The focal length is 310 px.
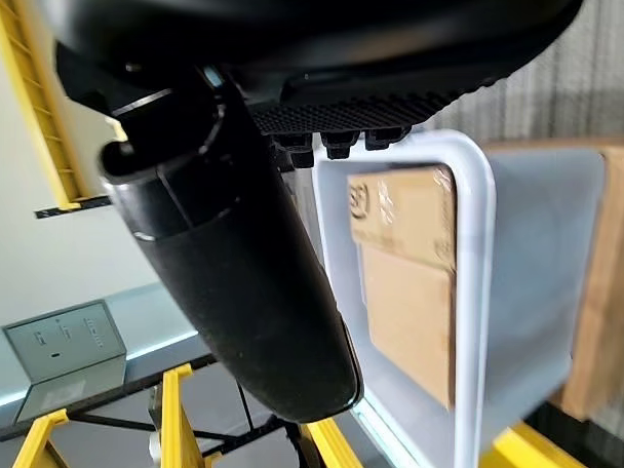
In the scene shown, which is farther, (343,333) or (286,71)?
(343,333)

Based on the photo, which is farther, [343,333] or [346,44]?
[343,333]

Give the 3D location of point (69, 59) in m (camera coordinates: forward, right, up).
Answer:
(0.048, -0.038, 0.027)

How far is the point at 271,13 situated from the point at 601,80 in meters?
0.760

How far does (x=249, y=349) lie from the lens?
2.55 inches

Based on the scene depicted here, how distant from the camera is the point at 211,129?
0.171 ft

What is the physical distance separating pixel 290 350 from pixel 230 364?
0.049 ft

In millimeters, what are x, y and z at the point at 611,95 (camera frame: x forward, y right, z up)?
(542, 518, 239)

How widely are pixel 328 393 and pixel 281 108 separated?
0.070 metres

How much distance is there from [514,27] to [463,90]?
0.016 meters

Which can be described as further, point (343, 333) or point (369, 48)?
point (343, 333)

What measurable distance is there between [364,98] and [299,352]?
0.056 m

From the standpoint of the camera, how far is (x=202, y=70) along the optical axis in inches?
2.07

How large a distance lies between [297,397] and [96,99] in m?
0.074

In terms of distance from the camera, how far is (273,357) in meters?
0.066

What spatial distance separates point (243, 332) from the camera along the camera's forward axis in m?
0.063

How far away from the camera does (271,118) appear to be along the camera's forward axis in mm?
81

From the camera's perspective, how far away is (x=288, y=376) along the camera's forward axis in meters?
0.070

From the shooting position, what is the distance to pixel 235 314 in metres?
0.061

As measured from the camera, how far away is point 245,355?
0.066 metres

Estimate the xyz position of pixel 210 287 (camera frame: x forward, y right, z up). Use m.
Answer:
(0.058, -0.019, -0.010)
